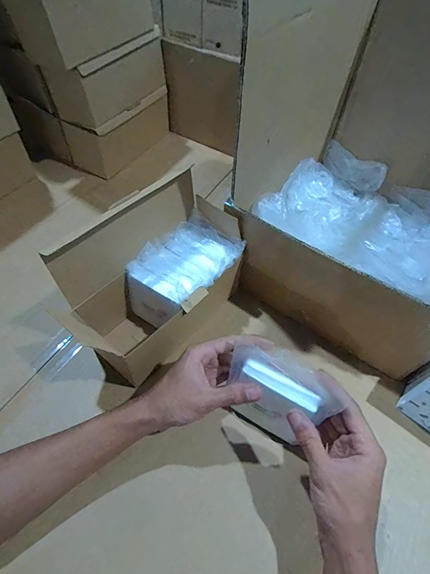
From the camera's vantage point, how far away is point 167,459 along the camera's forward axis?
0.382 m

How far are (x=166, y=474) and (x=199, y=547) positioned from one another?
77 mm

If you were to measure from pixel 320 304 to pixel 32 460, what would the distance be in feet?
1.227

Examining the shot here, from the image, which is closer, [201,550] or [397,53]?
[201,550]

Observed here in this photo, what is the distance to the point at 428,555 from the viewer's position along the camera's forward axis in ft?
1.144

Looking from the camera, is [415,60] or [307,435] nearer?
[307,435]

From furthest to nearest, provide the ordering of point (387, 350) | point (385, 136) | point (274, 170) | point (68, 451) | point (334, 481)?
point (385, 136) > point (274, 170) > point (387, 350) > point (68, 451) > point (334, 481)

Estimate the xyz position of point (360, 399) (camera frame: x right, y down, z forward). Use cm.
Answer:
(19.3, 14.9, 43.9)

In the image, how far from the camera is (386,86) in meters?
0.492

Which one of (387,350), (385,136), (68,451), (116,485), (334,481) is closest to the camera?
(334,481)

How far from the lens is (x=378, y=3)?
42.5 cm

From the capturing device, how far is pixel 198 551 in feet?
1.119

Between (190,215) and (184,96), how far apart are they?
0.382m

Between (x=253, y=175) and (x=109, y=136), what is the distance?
333 millimetres

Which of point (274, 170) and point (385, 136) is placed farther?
point (385, 136)

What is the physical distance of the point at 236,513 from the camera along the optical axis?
1.170 ft

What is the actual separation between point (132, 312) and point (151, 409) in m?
0.160

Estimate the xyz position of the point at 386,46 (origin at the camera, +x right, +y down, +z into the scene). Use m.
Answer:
(0.236, -0.331, 0.457)

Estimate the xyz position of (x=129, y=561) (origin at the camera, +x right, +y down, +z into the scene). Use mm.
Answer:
(-86, 278, 335)

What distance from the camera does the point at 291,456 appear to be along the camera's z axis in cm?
38.6

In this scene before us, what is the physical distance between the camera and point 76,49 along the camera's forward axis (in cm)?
50.9

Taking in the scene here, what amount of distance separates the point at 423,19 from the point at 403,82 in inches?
2.89

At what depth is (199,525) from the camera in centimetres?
35.3
